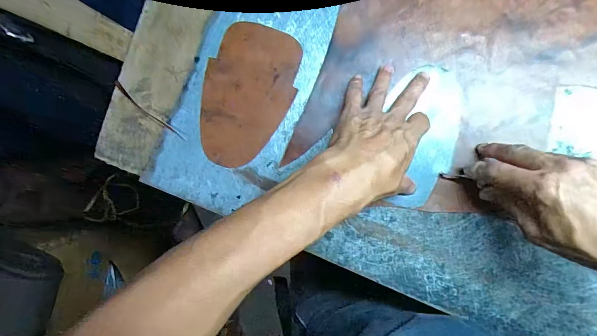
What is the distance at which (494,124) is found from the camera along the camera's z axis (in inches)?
14.38

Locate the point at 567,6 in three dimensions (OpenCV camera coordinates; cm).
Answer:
(28.1, -16.8, 35.3)

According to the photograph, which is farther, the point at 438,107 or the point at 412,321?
the point at 438,107

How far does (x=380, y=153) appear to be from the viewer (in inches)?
10.83

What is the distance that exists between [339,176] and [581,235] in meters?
0.186

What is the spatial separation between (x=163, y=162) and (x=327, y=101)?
0.205m

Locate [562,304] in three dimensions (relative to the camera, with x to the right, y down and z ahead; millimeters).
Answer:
(277, 143, 354)

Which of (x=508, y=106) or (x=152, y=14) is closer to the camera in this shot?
(x=508, y=106)

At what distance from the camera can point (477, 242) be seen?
1.203 feet

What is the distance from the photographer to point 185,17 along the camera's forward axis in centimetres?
39.8

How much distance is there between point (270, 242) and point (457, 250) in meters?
0.238

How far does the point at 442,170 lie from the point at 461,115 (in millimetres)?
63

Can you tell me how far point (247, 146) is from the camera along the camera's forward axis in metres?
0.397

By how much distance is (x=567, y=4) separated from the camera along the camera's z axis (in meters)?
0.353

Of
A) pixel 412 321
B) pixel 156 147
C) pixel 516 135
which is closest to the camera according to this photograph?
pixel 412 321

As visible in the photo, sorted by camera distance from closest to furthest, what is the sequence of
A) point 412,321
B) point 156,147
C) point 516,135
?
point 412,321
point 516,135
point 156,147

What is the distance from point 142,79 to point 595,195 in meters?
0.462

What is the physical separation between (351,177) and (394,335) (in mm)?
172

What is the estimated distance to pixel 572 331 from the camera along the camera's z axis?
350mm

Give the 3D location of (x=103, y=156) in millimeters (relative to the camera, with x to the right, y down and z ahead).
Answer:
(-241, -14, 419)

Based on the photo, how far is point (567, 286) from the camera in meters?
0.353

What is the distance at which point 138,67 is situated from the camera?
411 mm
